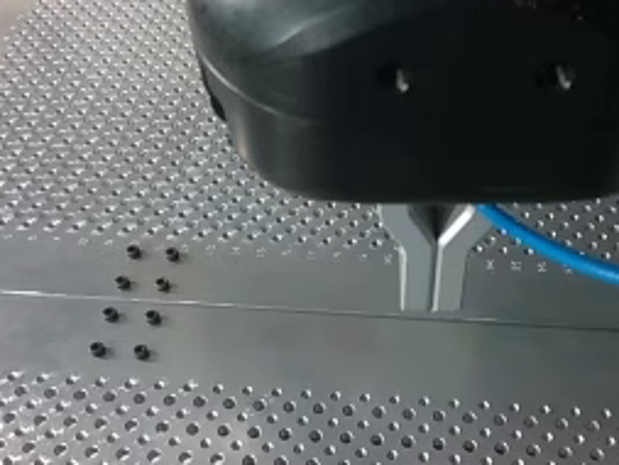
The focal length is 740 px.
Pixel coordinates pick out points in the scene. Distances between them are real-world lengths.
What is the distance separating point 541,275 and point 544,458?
0.497 ft

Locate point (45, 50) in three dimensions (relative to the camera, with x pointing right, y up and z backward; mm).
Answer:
(-263, 181, -782)

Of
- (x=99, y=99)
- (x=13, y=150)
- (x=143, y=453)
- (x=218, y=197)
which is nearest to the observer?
(x=143, y=453)

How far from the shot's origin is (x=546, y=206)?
602 mm

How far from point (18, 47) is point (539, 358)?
0.597 m

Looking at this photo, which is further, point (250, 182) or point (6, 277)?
point (250, 182)

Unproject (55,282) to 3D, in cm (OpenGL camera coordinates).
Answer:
(-18.9, -3.8, -57.6)

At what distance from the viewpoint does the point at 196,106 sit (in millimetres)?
711

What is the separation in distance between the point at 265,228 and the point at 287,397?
157mm

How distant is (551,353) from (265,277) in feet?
0.714

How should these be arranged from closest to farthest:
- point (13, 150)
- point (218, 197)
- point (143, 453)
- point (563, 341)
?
point (143, 453), point (563, 341), point (218, 197), point (13, 150)

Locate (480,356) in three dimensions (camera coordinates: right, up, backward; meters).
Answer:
(0.119, -0.086, -0.509)

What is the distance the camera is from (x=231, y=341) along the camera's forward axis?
1.737 feet

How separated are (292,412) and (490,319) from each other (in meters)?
0.159

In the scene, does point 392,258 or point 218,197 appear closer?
point 392,258

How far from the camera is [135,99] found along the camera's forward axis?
722 mm

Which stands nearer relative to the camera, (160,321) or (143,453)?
(143,453)

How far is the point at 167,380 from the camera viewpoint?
1.675 ft

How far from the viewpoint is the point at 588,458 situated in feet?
1.484

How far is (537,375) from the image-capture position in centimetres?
49.6

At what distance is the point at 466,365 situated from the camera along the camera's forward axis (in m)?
0.504

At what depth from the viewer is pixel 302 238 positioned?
0.593m

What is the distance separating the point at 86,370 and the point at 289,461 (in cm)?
15.8
